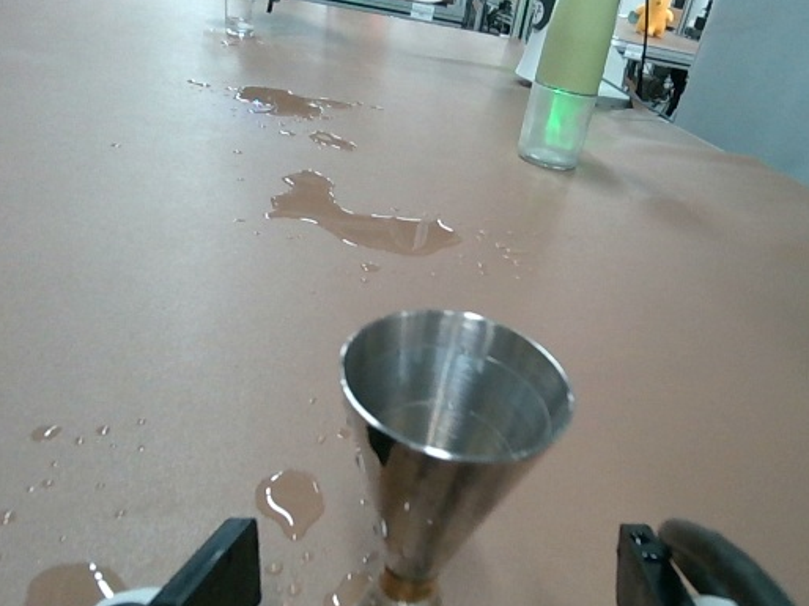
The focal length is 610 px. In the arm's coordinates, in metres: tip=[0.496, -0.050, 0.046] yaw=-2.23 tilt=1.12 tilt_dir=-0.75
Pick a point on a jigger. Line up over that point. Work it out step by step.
Jigger: pixel (449, 474)
Where the gripper would land: (438, 553)
Offset right in the picture ≈ -0.004 m
Offset up in the picture ≈ -0.027 m (measured parallel to the ground, though from here the point appears above the landing spot)
Picture right, in the arm's axes = (cos(yaw), sin(yaw)) = (cos(-2.23), sin(-2.23)) = (-0.612, -0.790)
Picture up, in the arm's axes = (-sin(yaw), cos(yaw)) = (0.790, -0.612)
Move = offset right × picture right + offset up × picture up = -0.004 × (-0.612, -0.790) + (-0.027) × (0.790, -0.612) = (-0.019, 0.020) m
Target = tip + move = (0.496, -0.050) + (-0.019, 0.020) = (0.477, -0.030) m
Distance to move = √((-0.019)² + 0.020²) = 0.028 m
Lined up already (within 0.02 m)? 0.028 ≥ 0.02, so no
